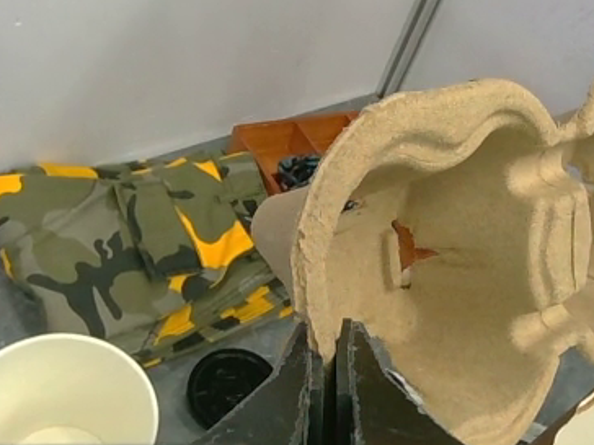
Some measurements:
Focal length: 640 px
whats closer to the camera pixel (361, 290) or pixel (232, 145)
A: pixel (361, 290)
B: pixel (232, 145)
A
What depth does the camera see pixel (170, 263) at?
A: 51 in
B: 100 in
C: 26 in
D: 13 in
C
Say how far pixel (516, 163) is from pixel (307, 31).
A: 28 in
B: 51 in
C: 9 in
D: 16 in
A
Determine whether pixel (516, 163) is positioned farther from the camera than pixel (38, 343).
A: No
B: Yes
A
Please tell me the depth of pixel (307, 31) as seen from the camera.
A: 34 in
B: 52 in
A
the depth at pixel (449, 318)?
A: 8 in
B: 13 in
A
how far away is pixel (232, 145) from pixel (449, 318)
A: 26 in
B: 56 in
A
